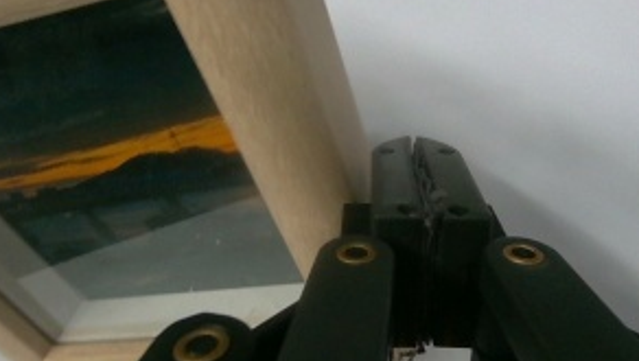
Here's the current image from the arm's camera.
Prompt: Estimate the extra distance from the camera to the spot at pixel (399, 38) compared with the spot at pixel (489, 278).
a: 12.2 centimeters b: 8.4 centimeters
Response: a: 12.2 centimeters

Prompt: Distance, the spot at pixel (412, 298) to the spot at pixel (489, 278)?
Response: 1.6 centimeters

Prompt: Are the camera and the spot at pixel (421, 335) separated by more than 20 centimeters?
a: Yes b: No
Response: b: No

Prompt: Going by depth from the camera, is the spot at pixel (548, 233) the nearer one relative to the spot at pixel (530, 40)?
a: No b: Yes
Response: b: Yes

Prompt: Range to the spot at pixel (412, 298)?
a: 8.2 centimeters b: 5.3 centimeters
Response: a: 8.2 centimeters

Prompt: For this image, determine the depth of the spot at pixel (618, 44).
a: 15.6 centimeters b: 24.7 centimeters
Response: a: 15.6 centimeters

